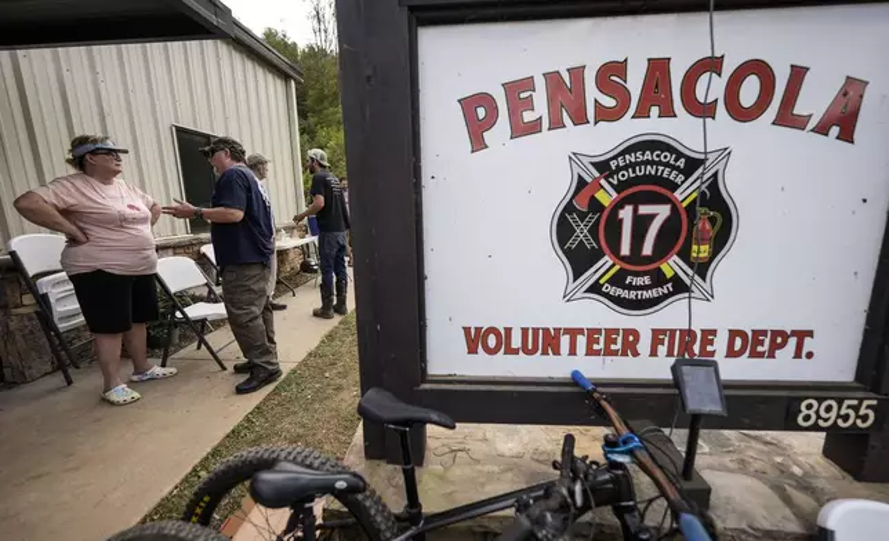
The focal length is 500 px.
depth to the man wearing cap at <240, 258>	3.30 meters
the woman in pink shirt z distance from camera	3.12 meters
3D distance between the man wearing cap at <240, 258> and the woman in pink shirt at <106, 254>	0.79 meters
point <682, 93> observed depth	1.74 meters
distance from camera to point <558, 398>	1.89 meters
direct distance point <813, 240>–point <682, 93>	0.72 meters
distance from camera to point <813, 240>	1.79 meters
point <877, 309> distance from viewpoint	1.80 meters
